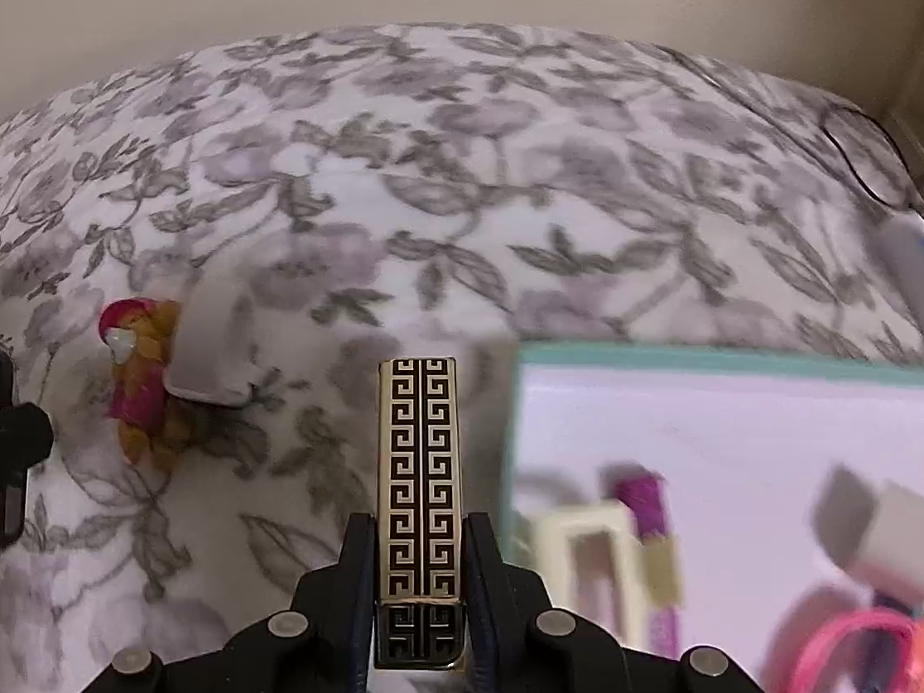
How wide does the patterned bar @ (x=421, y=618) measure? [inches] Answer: approximately 0.7 inches
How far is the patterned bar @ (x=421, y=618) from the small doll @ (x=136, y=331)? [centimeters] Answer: approximately 17.0 centimeters
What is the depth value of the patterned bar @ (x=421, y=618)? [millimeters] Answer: approximately 106 millimeters
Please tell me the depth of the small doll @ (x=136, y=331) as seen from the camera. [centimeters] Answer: approximately 19.6 centimeters
